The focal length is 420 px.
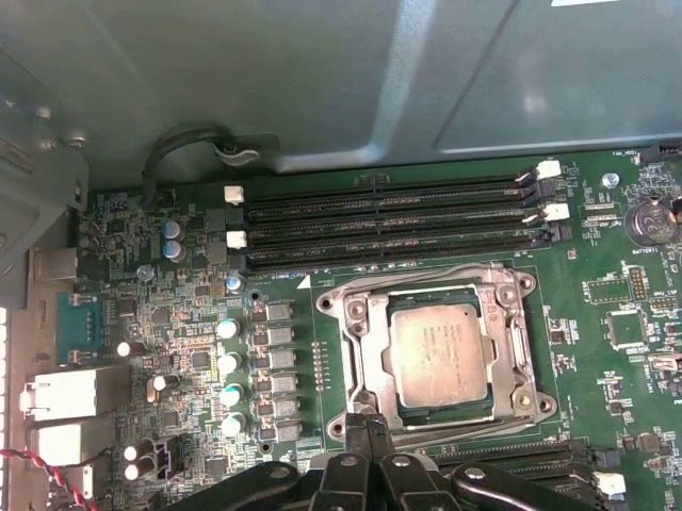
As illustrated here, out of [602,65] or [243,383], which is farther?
[243,383]

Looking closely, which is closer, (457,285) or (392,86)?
(392,86)

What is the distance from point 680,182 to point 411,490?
0.699ft

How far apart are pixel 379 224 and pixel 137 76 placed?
0.377ft

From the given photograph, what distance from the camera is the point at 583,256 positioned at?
0.201 meters

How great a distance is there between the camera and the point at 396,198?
201 millimetres

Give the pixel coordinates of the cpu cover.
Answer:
[513, 339]

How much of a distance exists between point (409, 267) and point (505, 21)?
0.358 feet

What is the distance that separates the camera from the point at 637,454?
0.614 feet

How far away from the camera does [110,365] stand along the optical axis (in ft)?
0.576

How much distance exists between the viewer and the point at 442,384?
7.14 inches

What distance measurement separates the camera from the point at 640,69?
14.6cm

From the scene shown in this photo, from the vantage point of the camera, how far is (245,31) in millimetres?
114

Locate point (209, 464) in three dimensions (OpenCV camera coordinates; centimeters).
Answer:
(-5.7, 8.9, 18.1)

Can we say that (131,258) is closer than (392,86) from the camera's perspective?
No

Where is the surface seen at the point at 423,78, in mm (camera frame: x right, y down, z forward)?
(27, -60, 139)

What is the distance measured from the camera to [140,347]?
184mm

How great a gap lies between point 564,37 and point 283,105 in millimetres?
93
